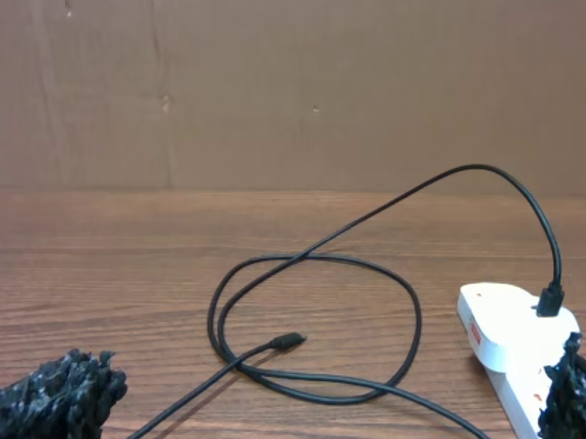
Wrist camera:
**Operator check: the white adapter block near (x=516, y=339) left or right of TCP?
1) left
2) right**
2

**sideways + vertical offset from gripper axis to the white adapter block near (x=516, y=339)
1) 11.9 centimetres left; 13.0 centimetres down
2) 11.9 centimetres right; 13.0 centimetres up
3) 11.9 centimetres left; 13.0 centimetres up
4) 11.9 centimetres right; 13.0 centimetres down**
4

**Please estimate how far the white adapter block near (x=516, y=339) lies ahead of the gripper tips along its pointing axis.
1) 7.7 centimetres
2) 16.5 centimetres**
2

